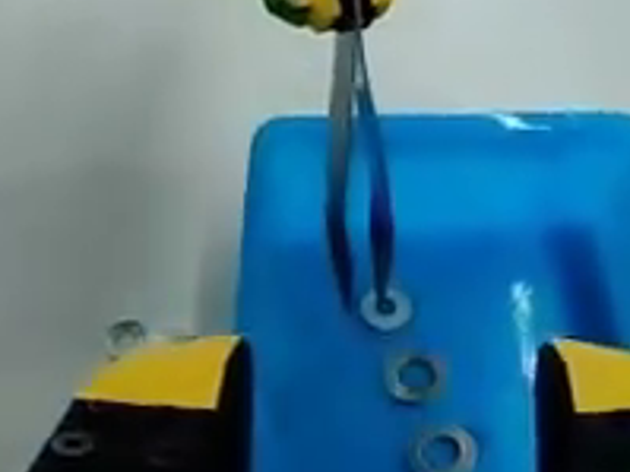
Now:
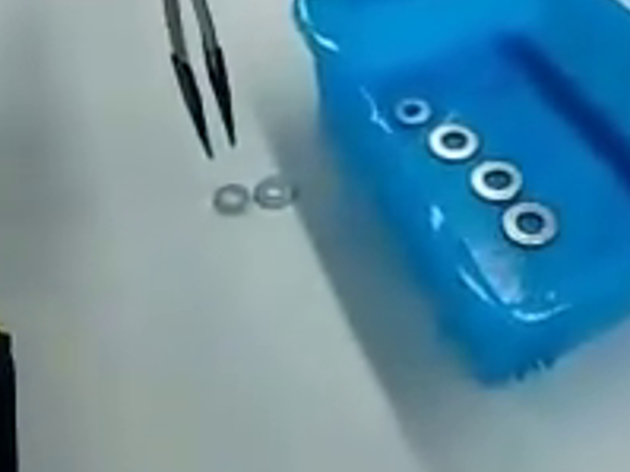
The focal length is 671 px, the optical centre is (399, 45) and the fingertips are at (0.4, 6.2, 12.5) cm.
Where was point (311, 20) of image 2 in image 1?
[263, 169]
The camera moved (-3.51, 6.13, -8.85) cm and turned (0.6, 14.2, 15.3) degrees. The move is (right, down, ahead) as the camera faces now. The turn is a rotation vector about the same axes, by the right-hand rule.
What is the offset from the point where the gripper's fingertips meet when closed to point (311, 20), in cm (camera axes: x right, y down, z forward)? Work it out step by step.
In image 1: (263, 169)
Lens distortion: small
Corrected for the turn = (263, 169) rotated by (-0.6, -14.2, -15.3) degrees = (122, 244)
Shift in y = 244 - 20 = 224 px
Pixels from centre = 244 - 45 = 199 px
Depth = (focal length * move down - pixels from centre * move ahead) / shift = (671 * 6.13 - 199 * (-8.85)) / 224 = (4113.23 - (-1761.15)) / 224 = 5874.38 / 224 = 26.2 cm
Right of the camera = (x - centre x) * depth / focal length = (311 - 399) * 26.2 / 671 = -3.4 cm
Down from the camera = (y - centre y) * depth / focal length = (20 - 45) * 26.2 / 671 = -1.0 cm
Offset = (right, down, depth) - fingertips = (-3.4, -1.0, 26.2) - (0.4, 6.2, 12.5) = (-3.8, -7.2, 13.7) cm
Between the fingers? no
